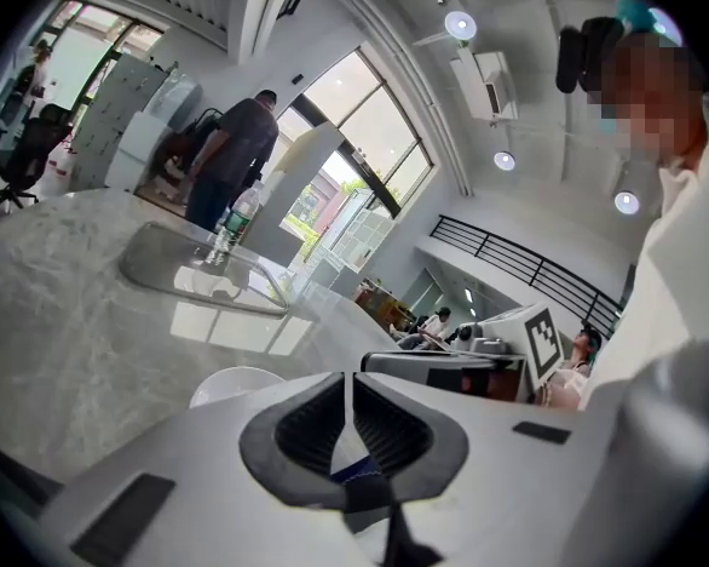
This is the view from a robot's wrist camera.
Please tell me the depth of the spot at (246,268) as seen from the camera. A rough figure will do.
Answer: It's roughly 48 cm from the lens.
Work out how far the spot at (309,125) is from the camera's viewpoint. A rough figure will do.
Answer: The camera is 268 cm from the spot at (309,125).
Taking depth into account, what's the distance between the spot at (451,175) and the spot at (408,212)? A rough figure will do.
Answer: My estimate is 216 cm.
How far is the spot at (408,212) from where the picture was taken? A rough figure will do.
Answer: The camera is 456 cm from the spot at (408,212).
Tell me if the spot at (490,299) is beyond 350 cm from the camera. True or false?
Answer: True
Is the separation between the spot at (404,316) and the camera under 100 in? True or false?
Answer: False
